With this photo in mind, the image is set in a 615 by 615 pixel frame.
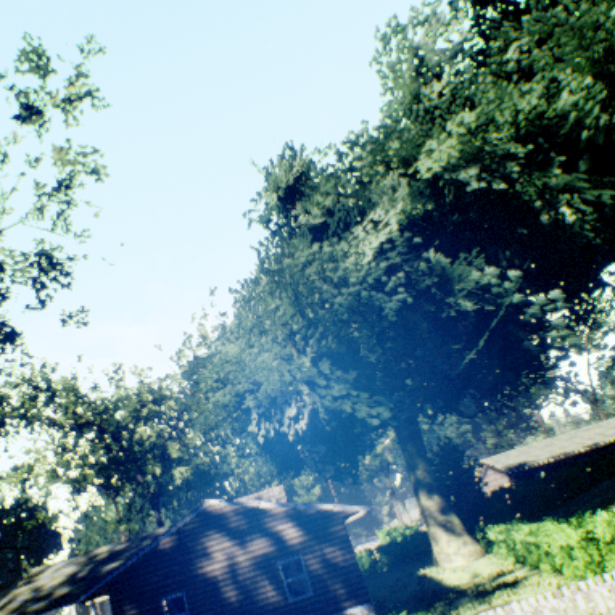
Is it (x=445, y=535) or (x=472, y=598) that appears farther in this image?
(x=445, y=535)

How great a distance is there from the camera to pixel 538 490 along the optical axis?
146 feet

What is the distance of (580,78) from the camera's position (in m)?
22.4

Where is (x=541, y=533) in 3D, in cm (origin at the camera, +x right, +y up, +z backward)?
(866, -851, -1923)

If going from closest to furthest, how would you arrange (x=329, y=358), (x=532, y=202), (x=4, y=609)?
(x=4, y=609) → (x=532, y=202) → (x=329, y=358)

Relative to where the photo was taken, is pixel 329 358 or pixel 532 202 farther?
pixel 329 358

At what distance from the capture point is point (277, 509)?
20771 mm

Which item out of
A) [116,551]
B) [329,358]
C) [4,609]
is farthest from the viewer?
[329,358]

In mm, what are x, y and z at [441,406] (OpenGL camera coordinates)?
(6419, -4928, -25350)

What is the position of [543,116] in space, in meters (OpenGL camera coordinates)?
(11.88, 9.50, -29.33)

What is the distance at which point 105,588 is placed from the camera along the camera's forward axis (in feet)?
63.3

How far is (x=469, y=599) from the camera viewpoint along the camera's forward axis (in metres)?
20.0

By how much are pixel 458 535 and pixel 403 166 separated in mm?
19850

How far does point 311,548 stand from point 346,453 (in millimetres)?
11735

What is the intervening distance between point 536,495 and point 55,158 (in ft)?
146

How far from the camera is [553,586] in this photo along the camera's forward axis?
18113 millimetres

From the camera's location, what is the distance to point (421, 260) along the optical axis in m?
23.3

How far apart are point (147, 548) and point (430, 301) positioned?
52.8ft

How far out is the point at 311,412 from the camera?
27.3m

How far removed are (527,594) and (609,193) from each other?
58.6 ft

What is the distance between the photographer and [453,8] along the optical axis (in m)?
35.0

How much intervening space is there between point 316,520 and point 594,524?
32.9 feet

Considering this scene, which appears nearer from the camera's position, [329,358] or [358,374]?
[358,374]
